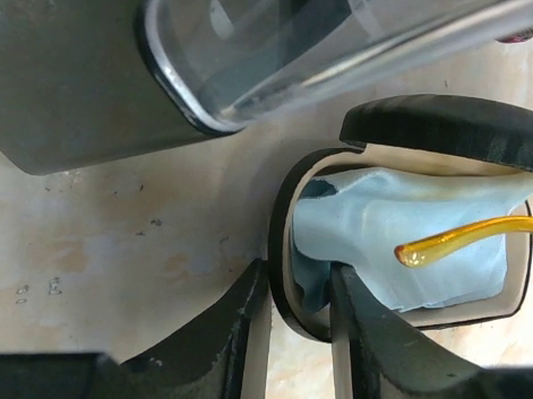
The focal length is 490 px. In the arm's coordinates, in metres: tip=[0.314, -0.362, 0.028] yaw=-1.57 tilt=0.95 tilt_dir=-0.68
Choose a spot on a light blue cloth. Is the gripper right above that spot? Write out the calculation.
Light blue cloth: pixel (401, 232)
Spot straight below the gripper: (298, 272)
Offset right in the image ≈ 0.026 m
Offset up in the image ≈ 0.012 m
Image right, in the arm's axes = (cos(yaw), sin(yaw)) = (cos(-1.57), sin(-1.57)) = (0.001, -1.000)
Image up, in the arm's axes = (-sin(yaw), cos(yaw)) = (1.000, 0.001)
Move = offset right · image right + offset up · image up = 0.026 · (0.001, -1.000) + 0.012 · (1.000, 0.001) = (0.012, -0.026) m
Goal = tip + move = (0.314, -0.362) + (0.012, -0.026) = (0.326, -0.388) m
Distance to move = √(0.012² + (-0.026)²) = 0.029 m
Lined up (within 0.02 m)? 0.029 ≥ 0.02, so no
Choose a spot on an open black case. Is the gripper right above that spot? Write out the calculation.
Open black case: pixel (479, 137)
Spot straight below the gripper: (298, 272)
Offset right in the image ≈ 0.007 m
Offset up in the image ≈ 0.043 m
Image right, in the arm's axes = (cos(yaw), sin(yaw)) = (cos(-1.57), sin(-1.57)) = (0.001, -1.000)
Image up, in the arm's axes = (-sin(yaw), cos(yaw)) = (1.000, 0.001)
Move = offset right · image right + offset up · image up = 0.007 · (0.001, -1.000) + 0.043 · (1.000, 0.001) = (0.043, -0.007) m
Goal = tip + move = (0.314, -0.362) + (0.043, -0.007) = (0.357, -0.369) m
Distance to move = √(0.043² + (-0.007)²) = 0.044 m
Lined up (within 0.02 m)? 0.044 ≥ 0.02, so no
